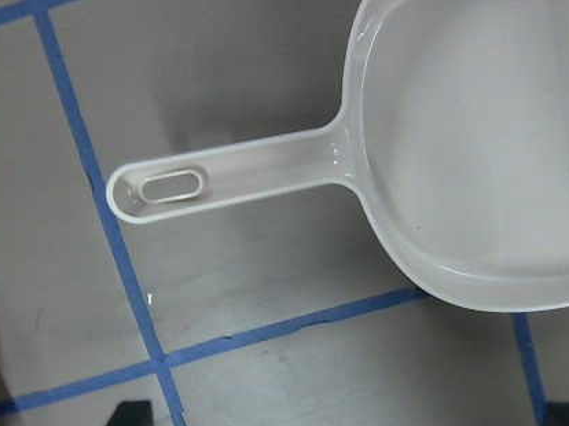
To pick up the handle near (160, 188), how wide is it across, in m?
~0.029 meters
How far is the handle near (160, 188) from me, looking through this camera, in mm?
~342 millimeters
